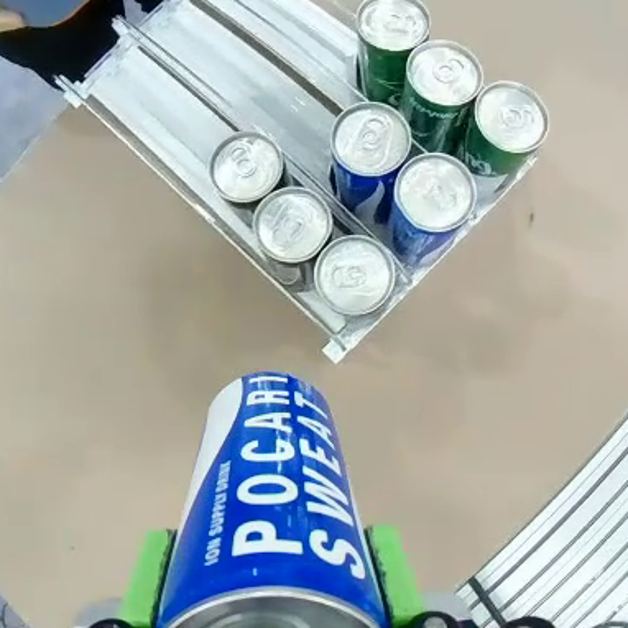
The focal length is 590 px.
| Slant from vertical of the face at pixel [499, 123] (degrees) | 88 |
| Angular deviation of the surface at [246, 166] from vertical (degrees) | 87 |
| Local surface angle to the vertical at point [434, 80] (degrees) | 88 |
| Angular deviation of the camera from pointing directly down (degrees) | 6 |
